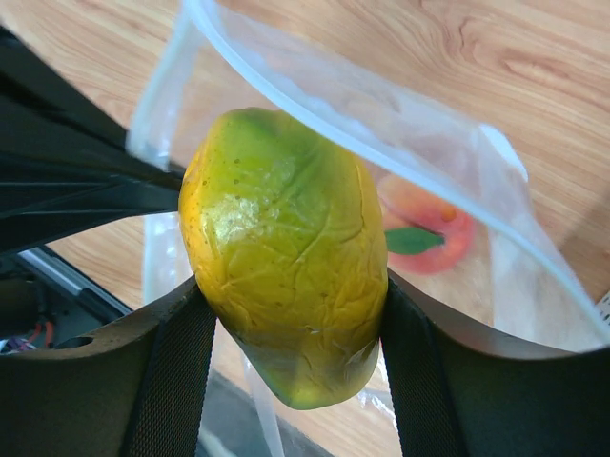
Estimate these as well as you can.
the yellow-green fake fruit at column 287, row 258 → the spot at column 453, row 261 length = 24.0 centimetres.
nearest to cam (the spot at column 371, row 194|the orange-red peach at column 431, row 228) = The spot at column 371, row 194.
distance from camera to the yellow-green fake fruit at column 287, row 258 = 9.3 centimetres.
